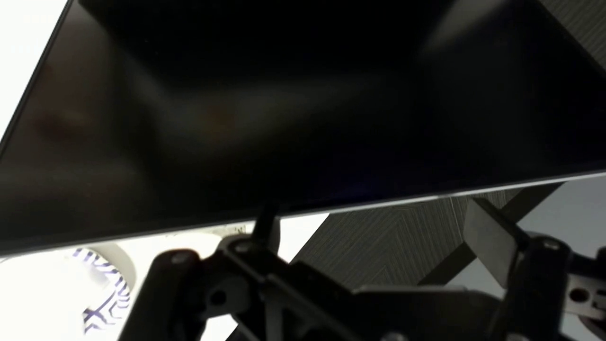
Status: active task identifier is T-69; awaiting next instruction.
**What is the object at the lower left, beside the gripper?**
A round white item with a blue-purple pattern

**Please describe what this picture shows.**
A large, glossy black panel resembling a switched-off screen fills the upper part of the view, with black gripper parts below it and a white surface and a dark grey textured area behind.

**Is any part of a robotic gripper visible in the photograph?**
Yes, it is.

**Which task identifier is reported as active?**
The active task identifier is T-69.

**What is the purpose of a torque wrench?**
A torque wrench is used to tighten fasteners to a specified torque.

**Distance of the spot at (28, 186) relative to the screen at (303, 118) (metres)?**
0.136m

